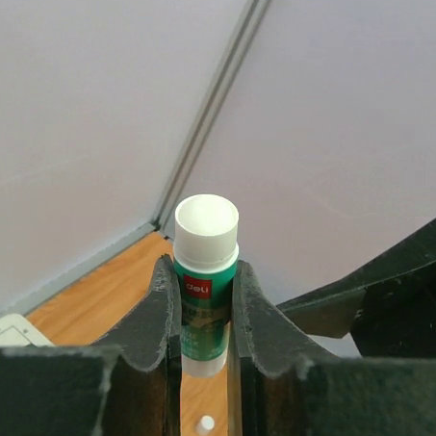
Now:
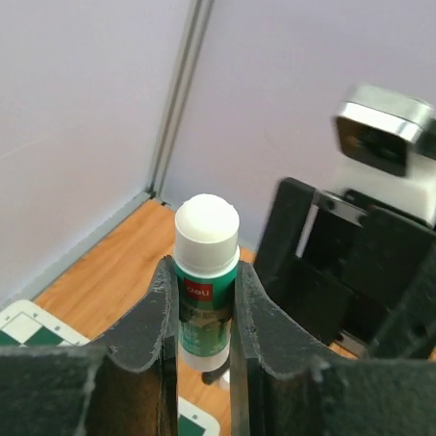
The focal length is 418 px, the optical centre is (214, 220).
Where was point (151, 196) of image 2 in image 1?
[156, 229]
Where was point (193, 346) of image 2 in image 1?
moved
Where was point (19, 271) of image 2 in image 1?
[17, 286]
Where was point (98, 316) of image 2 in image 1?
[86, 339]
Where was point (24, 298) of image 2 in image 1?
[17, 313]
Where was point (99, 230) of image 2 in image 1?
[100, 255]
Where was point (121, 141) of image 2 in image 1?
[136, 173]
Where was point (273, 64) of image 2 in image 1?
[291, 121]
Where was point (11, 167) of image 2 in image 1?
[29, 186]
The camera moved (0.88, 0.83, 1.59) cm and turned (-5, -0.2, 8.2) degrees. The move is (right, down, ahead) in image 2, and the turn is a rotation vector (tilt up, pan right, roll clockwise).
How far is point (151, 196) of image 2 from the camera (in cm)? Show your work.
Same point in image 1: (156, 229)
Lens distortion: small
With the camera's turn undone = (156, 229) rotated by (5, 0.2, -8.2) degrees = (157, 201)
Disparity in x = 157 - 151 = 6 px, too small to triangulate
Depth ≈ 92.2 cm
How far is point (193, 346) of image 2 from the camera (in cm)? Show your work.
Same point in image 1: it moved, so can't triangulate
Depth ≈ 14.4 cm
